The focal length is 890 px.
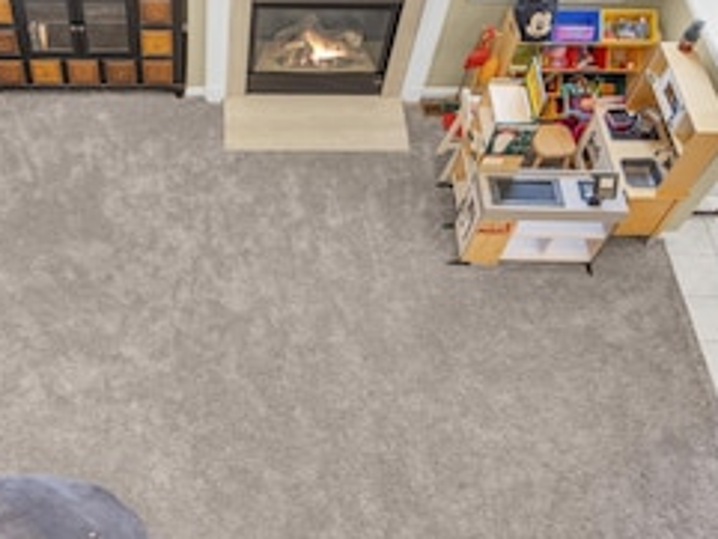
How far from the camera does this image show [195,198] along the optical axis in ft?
16.4

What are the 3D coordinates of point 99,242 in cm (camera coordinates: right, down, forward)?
(-142, -15, 471)

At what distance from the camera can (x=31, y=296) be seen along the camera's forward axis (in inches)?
175

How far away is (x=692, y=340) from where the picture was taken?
491 centimetres

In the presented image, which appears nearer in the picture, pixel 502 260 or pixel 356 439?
pixel 356 439

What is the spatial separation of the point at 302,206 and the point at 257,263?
48cm

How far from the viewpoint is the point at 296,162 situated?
528 centimetres

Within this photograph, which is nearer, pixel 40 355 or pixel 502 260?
pixel 40 355

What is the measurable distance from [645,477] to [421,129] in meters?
2.37

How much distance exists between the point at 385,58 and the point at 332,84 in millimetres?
355

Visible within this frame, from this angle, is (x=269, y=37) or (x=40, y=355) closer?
(x=40, y=355)

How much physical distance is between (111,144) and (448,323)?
2.19 meters

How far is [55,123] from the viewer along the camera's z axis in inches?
204

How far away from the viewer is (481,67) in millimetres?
5321

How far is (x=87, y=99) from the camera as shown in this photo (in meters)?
5.33

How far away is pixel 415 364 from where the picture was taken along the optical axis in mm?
4566

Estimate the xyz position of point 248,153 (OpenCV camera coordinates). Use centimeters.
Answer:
(-67, -68, 527)

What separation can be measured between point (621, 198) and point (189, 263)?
7.20ft

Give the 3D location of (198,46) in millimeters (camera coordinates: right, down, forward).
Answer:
(-958, -1296, 5206)

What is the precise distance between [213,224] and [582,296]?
6.54ft

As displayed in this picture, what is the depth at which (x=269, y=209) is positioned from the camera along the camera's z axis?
503cm
